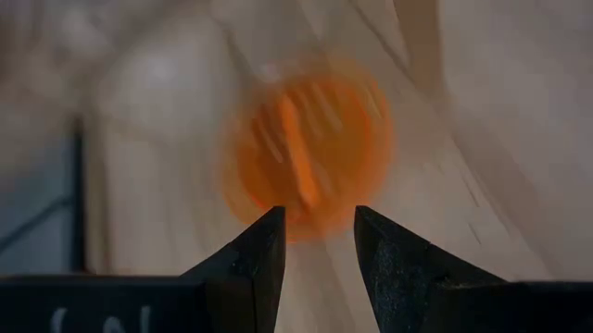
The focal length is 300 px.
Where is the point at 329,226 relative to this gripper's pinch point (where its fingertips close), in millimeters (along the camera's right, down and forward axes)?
(13, 23, 112)

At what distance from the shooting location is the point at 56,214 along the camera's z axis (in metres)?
0.378

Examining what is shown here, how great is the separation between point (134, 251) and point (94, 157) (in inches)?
6.60

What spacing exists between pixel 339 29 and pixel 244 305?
0.271 meters

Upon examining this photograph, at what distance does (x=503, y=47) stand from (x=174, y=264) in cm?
32.0

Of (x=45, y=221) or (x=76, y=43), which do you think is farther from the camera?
(x=76, y=43)

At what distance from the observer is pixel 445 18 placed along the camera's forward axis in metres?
0.226

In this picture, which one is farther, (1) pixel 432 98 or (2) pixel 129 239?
(2) pixel 129 239

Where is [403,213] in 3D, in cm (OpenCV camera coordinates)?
(7.0, 2.9, 20.1)

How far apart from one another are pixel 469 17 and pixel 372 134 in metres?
0.110

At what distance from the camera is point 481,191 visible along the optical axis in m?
0.183

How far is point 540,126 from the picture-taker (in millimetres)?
178

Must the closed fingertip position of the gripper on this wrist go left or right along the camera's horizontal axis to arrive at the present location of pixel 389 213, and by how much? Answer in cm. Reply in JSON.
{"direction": "right", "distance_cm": 5.2}

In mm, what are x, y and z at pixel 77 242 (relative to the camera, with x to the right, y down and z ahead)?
(-260, 86, 348)

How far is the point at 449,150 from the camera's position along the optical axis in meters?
0.198

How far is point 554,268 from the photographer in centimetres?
15.7

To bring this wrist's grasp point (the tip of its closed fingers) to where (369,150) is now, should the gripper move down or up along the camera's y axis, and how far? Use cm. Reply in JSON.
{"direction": "up", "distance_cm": 3.3}

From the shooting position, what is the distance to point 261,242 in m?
0.075

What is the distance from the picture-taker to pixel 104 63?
1.559 feet

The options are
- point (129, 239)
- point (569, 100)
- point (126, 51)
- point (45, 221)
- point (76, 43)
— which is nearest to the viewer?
point (569, 100)

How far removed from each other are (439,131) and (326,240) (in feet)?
0.362

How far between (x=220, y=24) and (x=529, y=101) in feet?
1.062

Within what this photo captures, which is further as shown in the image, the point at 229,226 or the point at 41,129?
the point at 41,129

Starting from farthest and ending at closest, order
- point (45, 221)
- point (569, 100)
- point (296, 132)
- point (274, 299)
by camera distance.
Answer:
point (45, 221), point (296, 132), point (569, 100), point (274, 299)

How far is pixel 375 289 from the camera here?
0.087 m

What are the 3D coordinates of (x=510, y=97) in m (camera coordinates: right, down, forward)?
(0.136, -0.046, 0.190)

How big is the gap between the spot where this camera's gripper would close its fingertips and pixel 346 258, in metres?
0.112
